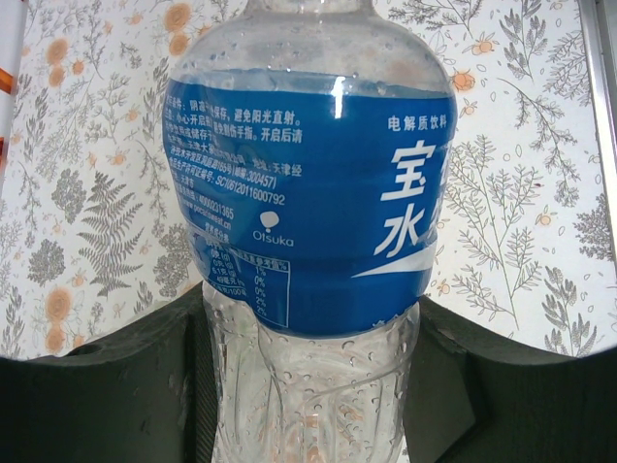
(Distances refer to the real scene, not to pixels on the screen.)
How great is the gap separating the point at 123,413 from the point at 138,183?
43.4cm

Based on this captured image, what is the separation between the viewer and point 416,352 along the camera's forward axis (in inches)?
3.89

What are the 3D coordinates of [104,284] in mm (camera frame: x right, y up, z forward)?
(-241, -63, 443)

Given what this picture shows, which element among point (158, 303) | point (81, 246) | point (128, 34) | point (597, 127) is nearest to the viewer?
point (597, 127)

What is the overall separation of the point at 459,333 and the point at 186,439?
0.233 ft

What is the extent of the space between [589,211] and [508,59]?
6.01 inches

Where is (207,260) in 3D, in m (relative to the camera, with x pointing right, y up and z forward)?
(-0.022, -0.006, 0.083)

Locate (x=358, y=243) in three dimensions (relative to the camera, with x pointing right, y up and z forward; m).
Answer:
(0.009, -0.002, 0.066)

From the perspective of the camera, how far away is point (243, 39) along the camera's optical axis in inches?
2.69

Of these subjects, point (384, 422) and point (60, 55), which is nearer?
point (384, 422)

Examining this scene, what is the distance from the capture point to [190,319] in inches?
3.87

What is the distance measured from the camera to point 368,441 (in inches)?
3.73

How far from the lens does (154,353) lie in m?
0.08

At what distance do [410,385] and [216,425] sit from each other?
0.06m

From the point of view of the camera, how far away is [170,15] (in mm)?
482

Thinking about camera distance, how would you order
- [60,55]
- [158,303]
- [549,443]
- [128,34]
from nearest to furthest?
[549,443]
[158,303]
[128,34]
[60,55]

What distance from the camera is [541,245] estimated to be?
315 millimetres

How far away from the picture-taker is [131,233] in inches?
17.44

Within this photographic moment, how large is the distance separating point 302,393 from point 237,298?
2.7cm

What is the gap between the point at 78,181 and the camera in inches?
19.01

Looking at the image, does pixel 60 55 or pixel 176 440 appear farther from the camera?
pixel 60 55

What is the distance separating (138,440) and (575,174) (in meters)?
0.36

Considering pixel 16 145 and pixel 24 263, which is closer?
pixel 24 263
